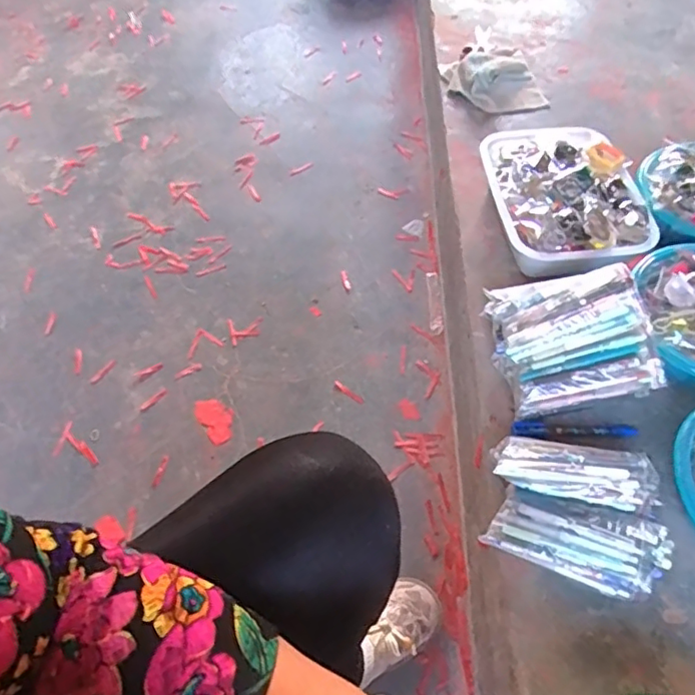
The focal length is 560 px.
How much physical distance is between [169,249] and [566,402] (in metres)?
0.827

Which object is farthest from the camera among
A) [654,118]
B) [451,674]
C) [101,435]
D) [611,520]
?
[654,118]

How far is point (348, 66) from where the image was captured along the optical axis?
1.466m

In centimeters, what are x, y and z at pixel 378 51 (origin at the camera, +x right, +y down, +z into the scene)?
(8.2, -79.7, 150.7)

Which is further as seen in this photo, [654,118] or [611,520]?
[654,118]

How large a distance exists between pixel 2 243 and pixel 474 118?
3.313ft

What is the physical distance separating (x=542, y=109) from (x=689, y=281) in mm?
542

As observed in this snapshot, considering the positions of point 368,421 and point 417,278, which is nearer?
point 368,421

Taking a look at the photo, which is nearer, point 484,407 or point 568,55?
point 484,407

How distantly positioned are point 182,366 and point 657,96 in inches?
40.24

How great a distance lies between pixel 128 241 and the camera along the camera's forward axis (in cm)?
114.9

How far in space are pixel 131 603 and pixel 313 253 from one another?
89.0cm

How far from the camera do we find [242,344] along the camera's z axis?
3.281 feet

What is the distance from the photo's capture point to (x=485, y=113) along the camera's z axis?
1075mm

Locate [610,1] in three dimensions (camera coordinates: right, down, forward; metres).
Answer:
(0.616, -0.811, 1.311)

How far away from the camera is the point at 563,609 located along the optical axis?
0.586 meters

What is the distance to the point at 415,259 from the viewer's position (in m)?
1.104

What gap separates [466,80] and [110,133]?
841mm

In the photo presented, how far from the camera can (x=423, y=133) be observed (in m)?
1.316

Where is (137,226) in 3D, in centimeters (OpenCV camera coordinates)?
(-43.6, -25.1, 116.3)

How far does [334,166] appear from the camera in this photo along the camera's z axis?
1283mm

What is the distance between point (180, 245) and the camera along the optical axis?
1136mm

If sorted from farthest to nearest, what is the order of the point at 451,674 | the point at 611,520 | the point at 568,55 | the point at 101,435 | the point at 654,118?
the point at 568,55
the point at 654,118
the point at 101,435
the point at 451,674
the point at 611,520
